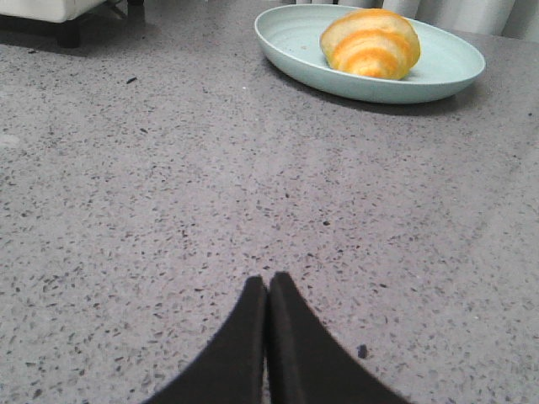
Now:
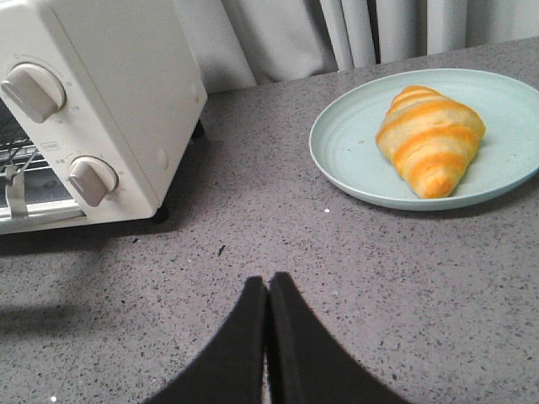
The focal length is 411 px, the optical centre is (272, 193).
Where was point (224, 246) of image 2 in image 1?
[136, 78]
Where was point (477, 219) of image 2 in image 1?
[395, 117]
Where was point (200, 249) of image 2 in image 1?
[108, 75]
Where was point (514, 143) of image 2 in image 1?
[439, 80]
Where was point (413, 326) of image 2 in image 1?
[316, 167]
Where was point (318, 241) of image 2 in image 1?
[240, 98]
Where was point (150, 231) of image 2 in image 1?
[53, 50]
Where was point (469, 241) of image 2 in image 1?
[383, 128]
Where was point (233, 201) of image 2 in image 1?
[158, 53]
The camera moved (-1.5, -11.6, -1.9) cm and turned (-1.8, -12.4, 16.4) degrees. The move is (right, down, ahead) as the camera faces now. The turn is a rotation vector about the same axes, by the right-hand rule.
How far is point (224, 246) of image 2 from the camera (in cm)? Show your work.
Same point in image 1: (136, 78)
Lens distortion: small
Corrected for the turn = (136, 78) rotated by (1.8, 12.4, -16.4) degrees = (201, 100)
Disparity in y = 100 - 246 = -146 px
Pixels from centre = 100 - 193 = -93 px
Depth = (focal length × move down - pixels from centre × move ahead) / disparity = (411 × (-11.6) - (-93) × (-1.9)) / (-146) = (-4767.6 - 176.7) / (-146) = -4944.3 / (-146) = 33.9 cm
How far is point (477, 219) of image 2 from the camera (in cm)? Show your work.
Same point in image 1: (395, 117)
Lens distortion: small
Corrected for the turn = (395, 117) rotated by (1.8, 12.4, -16.4) degrees = (468, 48)
Disparity in y = 48 - 219 = -171 px
Pixels from centre = 48 - 193 = -145 px
Depth = (focal length × move down - pixels from centre × move ahead) / disparity = (411 × (-11.6) - (-145) × (-1.9)) / (-171) = (-4767.6 - 275.5) / (-171) = -5043.1 / (-171) = 29.5 cm
